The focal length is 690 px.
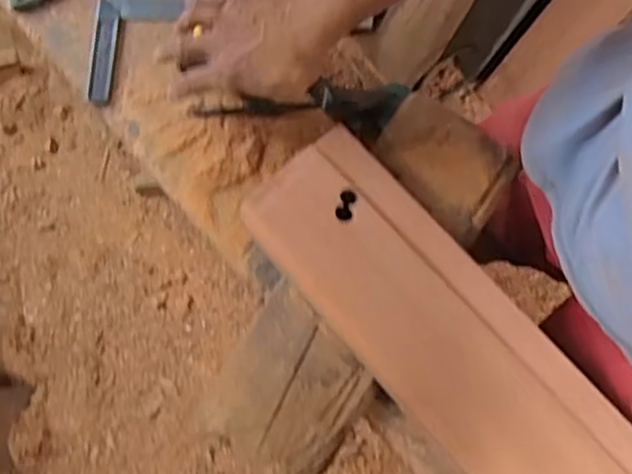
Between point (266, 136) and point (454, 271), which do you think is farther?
point (266, 136)

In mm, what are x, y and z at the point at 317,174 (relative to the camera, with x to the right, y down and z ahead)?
(1, -57, 624)

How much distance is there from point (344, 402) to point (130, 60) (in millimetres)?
415

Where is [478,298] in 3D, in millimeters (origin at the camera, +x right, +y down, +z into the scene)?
(142, 54, 630)

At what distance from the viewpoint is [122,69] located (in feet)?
2.366

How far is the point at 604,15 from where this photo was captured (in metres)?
1.198

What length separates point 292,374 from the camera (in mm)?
634

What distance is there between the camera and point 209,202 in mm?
699

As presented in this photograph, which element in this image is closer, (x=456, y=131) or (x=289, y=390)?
(x=289, y=390)

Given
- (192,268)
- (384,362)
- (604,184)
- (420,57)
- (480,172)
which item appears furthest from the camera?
(420,57)

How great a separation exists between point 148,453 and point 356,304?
17.65 inches

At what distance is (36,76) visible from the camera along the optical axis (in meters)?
1.147

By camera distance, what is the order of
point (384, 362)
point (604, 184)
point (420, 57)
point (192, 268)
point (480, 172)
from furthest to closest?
1. point (420, 57)
2. point (192, 268)
3. point (480, 172)
4. point (384, 362)
5. point (604, 184)

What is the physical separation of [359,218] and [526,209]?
243 mm

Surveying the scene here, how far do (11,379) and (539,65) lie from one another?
1.014m

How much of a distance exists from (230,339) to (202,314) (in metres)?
0.059

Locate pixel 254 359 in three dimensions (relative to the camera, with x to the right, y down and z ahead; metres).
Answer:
(-0.057, 0.111, 0.634)

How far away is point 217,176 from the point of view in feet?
2.296

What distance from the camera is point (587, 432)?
1.961 ft

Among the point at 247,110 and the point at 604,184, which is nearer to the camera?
the point at 604,184

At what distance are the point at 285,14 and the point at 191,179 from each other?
20.1cm

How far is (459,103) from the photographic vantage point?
1.363 meters

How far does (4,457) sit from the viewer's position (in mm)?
862
